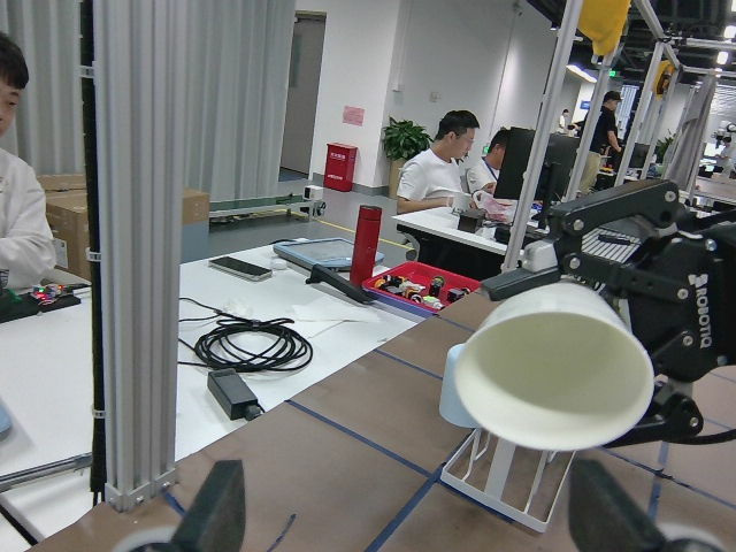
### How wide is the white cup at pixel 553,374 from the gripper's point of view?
In reality, the white cup at pixel 553,374 is 3.1in wide.

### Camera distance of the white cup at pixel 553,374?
From the viewpoint of this photo, the white cup at pixel 553,374 is 10.5in away.

